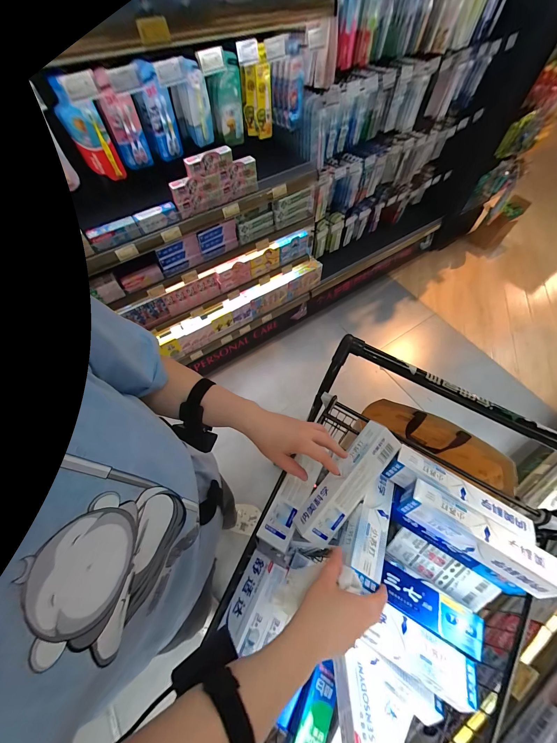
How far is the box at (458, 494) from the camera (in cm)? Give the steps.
Opposite edges: (393, 459), (535, 541)
Actual size ≈ 27.6 cm
Size in pixels = √((535 - 393)² + (541 - 459)²) = 164 px
Focal length ≈ 270 px
Depth = focal length × actual size / size in pixels = 270 × 27.6 / 164 = 45.4 cm
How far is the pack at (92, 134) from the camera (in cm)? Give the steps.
Opposite edges: (54, 76), (120, 180)
Actual size ≈ 36.7 cm
Size in pixels = √((120 - 54)² + (180 - 76)²) = 123 px
Depth = focal length × actual size / size in pixels = 270 × 36.7 / 123 = 80.6 cm
